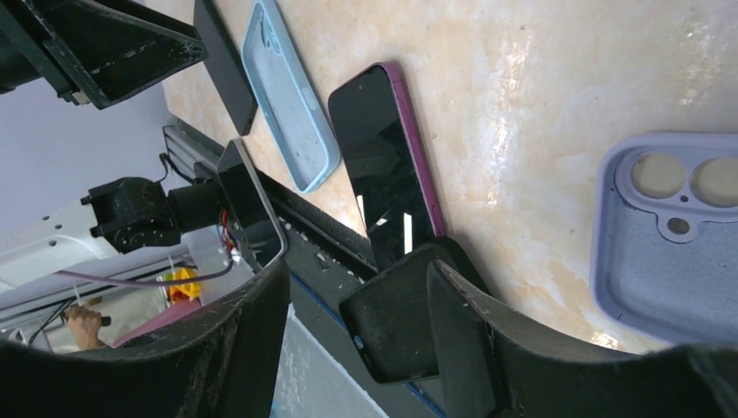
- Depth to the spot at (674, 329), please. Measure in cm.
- The range from the camera to the spot at (674, 329) is 13.7 cm.
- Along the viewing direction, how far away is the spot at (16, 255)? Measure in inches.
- From the viewpoint of this photo, the spot at (16, 255) is 15.7 in away.
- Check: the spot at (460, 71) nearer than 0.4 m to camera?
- yes
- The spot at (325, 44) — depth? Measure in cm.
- Looking through the camera, the spot at (325, 44) is about 26.3 cm away.
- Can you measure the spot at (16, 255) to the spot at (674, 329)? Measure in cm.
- distance from the spot at (16, 255) to the spot at (674, 329) is roughly 55.7 cm
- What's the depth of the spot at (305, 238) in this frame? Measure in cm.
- From the lens, the spot at (305, 238) is about 37.3 cm away.
